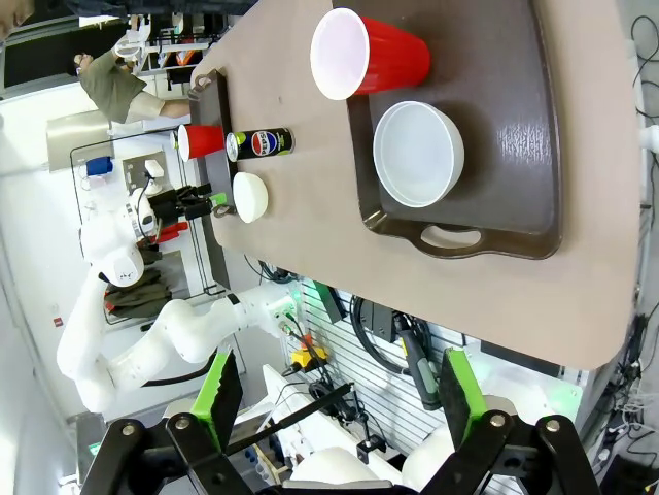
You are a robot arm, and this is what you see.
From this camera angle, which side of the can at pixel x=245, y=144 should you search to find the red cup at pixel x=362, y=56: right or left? right
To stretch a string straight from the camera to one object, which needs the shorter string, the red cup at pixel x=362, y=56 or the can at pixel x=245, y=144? the red cup
